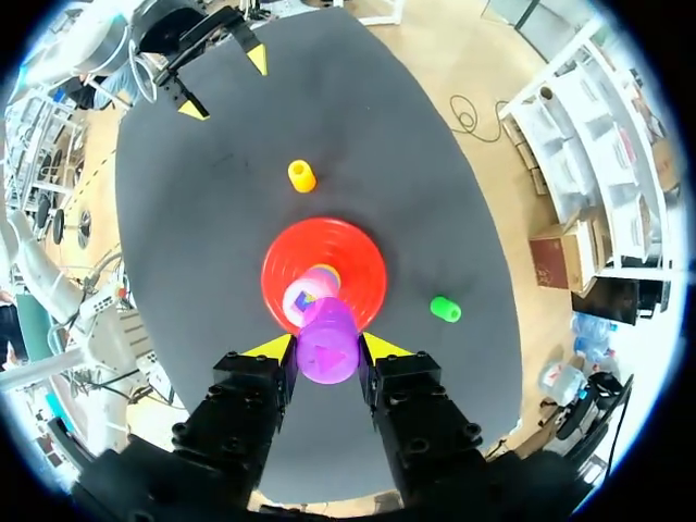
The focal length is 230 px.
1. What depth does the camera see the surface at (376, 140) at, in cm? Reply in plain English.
The camera sees the surface at (376, 140) at a depth of 31.3 centimetres.
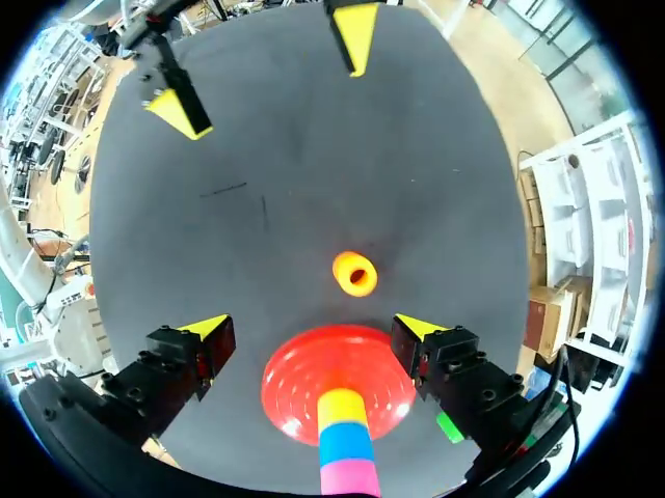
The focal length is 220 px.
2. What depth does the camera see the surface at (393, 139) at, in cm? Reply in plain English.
The camera sees the surface at (393, 139) at a depth of 19.6 centimetres.
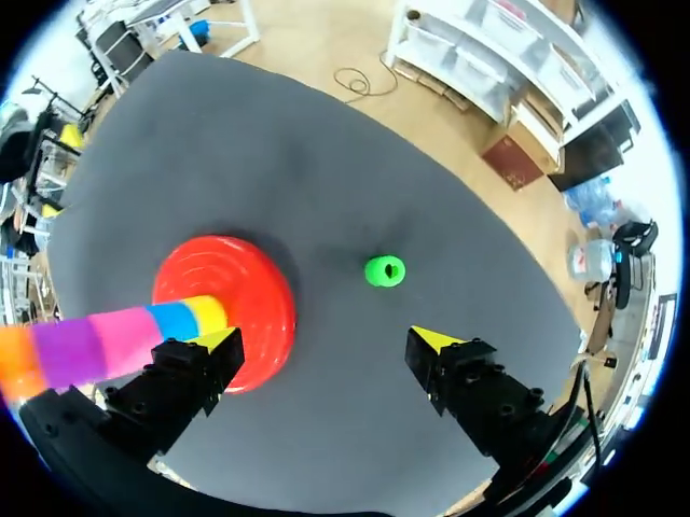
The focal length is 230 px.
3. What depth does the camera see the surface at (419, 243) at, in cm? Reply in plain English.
The camera sees the surface at (419, 243) at a depth of 22.4 centimetres.
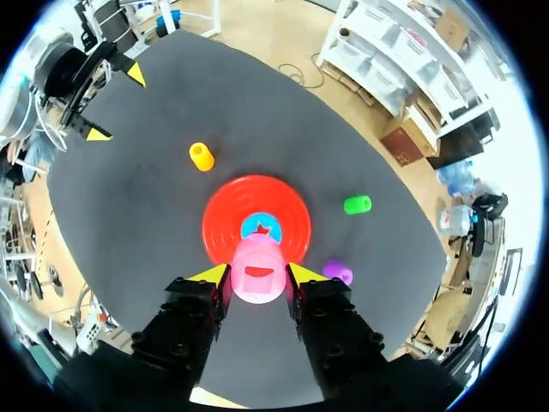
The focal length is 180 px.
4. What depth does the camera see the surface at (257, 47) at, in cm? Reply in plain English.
The camera sees the surface at (257, 47) at a depth of 119.9 centimetres.
